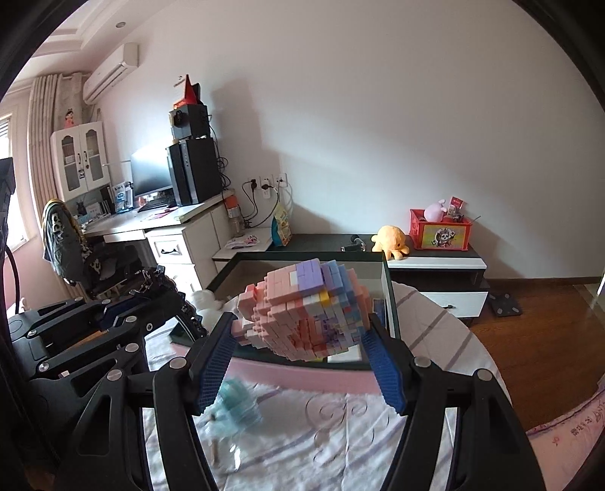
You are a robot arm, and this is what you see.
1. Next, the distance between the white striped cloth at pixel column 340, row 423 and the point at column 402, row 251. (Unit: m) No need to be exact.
~1.0 m
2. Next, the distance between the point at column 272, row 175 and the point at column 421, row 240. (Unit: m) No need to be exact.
~0.9 m
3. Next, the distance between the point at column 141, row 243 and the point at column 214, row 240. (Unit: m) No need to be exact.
~1.2 m
